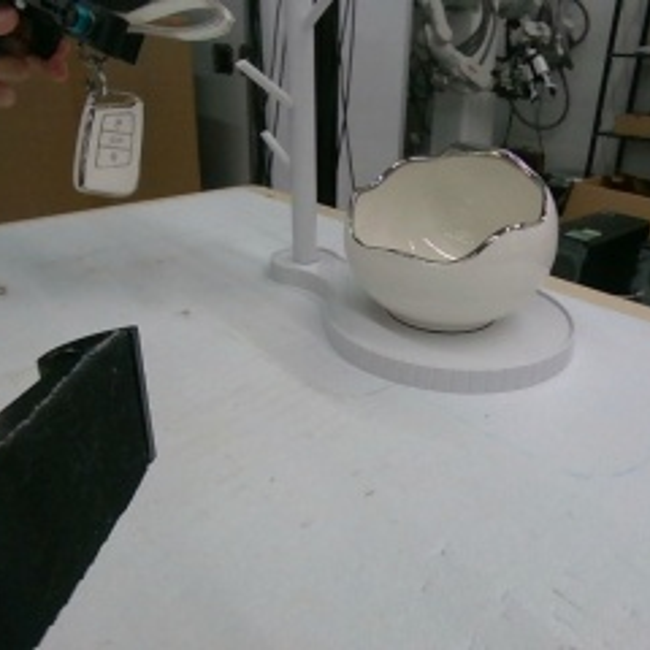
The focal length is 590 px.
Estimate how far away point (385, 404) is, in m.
0.319
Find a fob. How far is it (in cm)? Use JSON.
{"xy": [109, 147], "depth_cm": 35.5}
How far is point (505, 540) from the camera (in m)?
0.233
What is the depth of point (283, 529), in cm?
23.6
